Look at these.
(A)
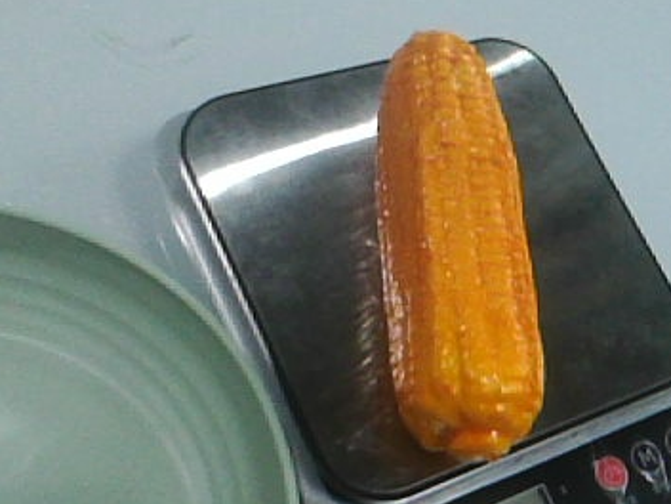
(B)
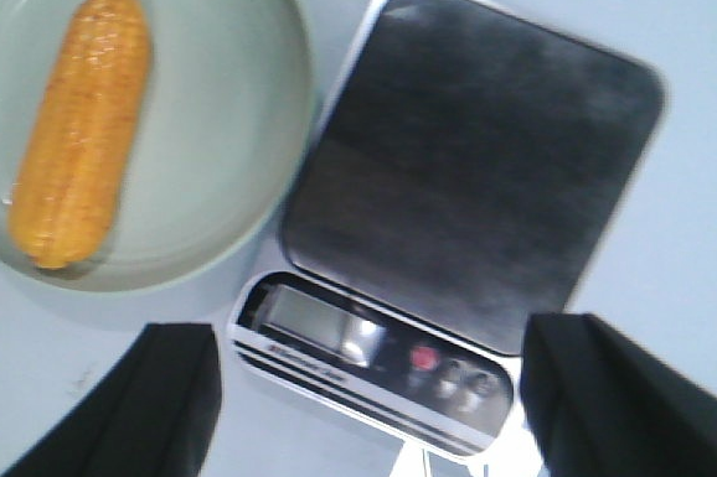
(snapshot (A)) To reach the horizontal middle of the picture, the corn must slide left.
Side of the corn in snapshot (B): left.
